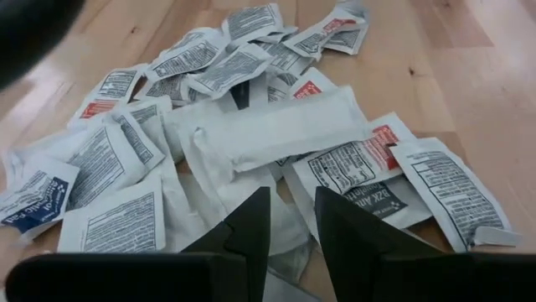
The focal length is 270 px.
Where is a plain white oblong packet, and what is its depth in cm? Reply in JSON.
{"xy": [244, 139], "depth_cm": 13.5}
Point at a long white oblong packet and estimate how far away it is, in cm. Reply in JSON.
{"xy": [466, 209], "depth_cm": 11.2}
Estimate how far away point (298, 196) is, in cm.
12.2
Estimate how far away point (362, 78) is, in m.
0.17
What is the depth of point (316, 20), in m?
0.22
